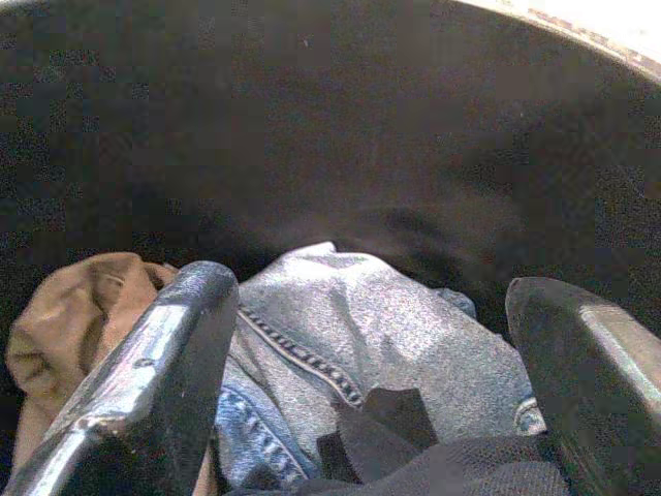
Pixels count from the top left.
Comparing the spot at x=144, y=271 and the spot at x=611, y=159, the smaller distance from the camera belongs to the spot at x=611, y=159.
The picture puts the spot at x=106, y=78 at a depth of 16.8 cm.
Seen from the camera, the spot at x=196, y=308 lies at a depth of 7.4 cm.
